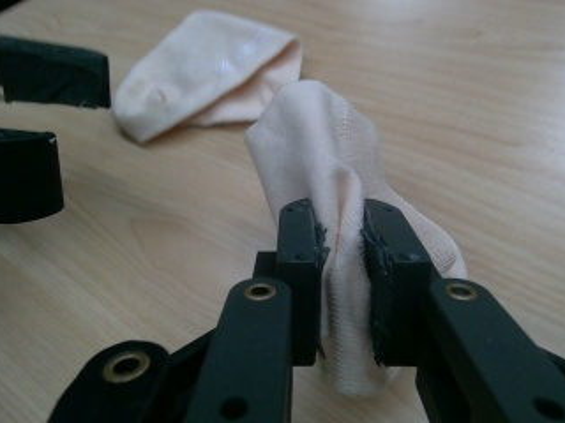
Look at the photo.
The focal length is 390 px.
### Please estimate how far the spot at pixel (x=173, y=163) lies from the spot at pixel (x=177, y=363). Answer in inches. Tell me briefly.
Estimated: 6.6 in.

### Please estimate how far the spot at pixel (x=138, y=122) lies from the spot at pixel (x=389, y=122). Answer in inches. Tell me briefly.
Estimated: 5.6 in.

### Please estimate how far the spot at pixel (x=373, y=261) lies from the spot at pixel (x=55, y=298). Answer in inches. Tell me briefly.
Estimated: 6.0 in.

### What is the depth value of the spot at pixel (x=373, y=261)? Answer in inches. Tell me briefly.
Estimated at 3.2 in.

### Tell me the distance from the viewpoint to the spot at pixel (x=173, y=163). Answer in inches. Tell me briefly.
About 8.5 in from the camera.

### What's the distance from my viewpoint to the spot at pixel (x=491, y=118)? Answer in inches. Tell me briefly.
7.6 in.

